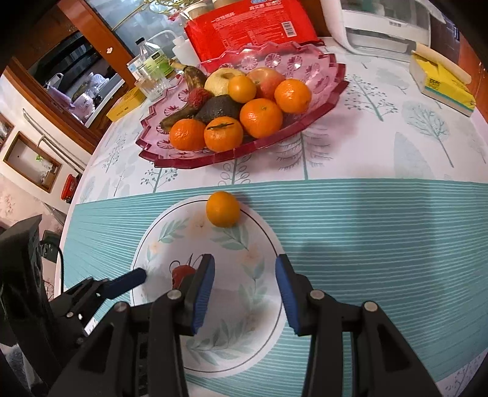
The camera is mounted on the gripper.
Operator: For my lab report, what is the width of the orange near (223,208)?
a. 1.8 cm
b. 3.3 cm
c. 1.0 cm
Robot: b
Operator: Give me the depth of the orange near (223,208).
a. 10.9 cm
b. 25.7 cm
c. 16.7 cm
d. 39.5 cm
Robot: c
